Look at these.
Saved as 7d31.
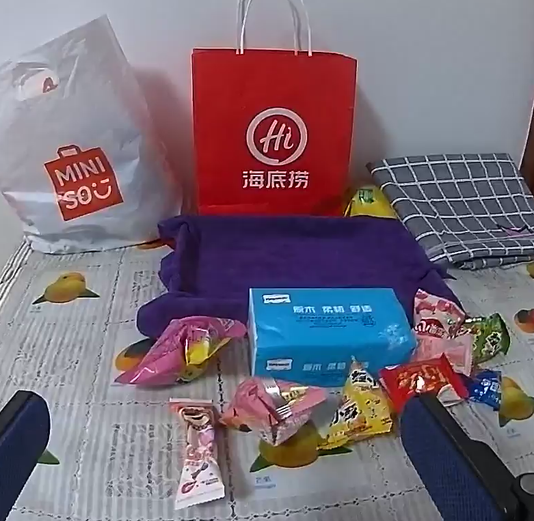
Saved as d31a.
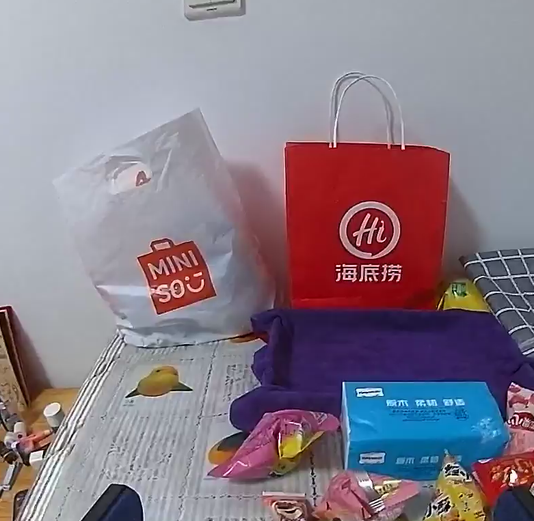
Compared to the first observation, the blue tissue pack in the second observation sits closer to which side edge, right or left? right
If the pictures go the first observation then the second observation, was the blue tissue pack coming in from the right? no
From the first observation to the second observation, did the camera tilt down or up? up
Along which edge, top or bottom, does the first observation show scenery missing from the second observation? bottom
